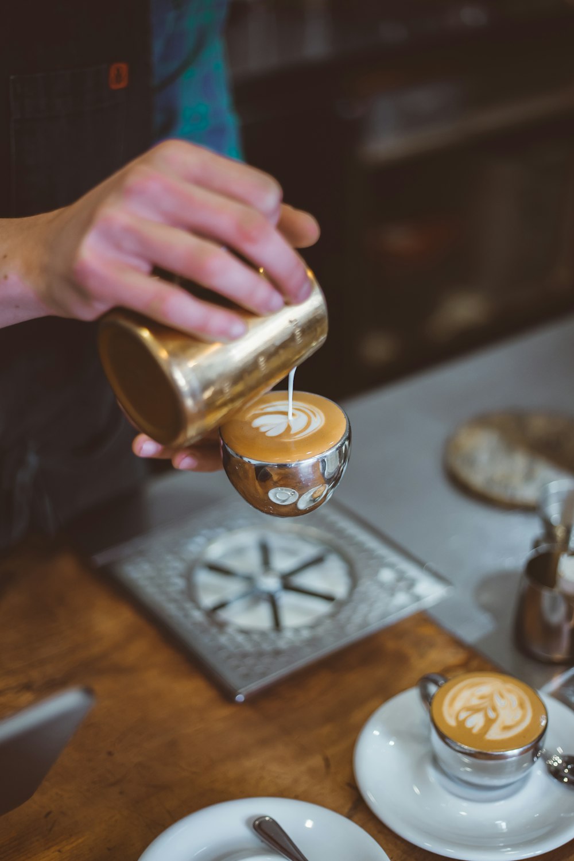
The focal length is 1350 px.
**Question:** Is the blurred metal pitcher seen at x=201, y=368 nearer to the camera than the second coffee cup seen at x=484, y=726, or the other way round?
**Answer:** blurred metal pitcher

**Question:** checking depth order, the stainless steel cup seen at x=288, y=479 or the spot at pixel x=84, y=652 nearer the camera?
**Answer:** stainless steel cup seen at x=288, y=479

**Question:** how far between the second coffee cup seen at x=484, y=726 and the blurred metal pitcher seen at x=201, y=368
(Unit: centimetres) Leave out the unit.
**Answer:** 29.1

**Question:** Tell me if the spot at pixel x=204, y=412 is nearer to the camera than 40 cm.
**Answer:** Nope.

